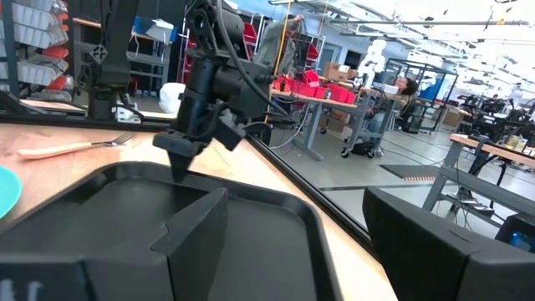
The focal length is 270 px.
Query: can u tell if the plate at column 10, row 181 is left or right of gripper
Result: Left, as far as I can tell.
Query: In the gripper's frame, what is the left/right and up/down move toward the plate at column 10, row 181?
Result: It's 32.6 centimetres left and 9.3 centimetres down.
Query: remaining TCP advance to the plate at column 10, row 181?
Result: Approximately 19.8 centimetres.
